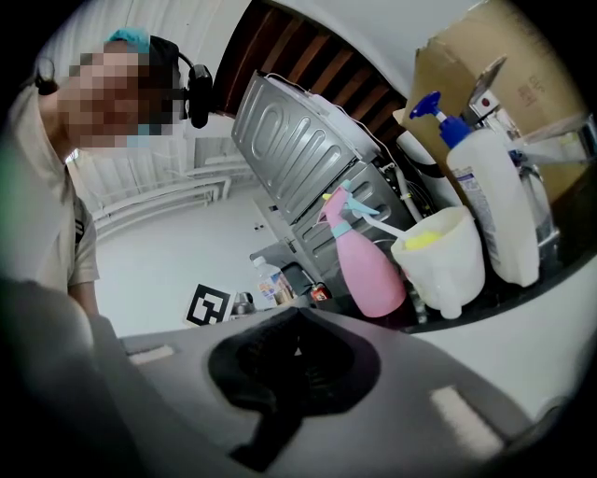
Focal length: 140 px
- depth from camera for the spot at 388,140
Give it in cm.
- I'd say 156 centimeters.
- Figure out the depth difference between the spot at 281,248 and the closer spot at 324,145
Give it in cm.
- The spot at 281,248 is farther by 174 centimeters.
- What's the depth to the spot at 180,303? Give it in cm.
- I'd estimate 129 centimeters.
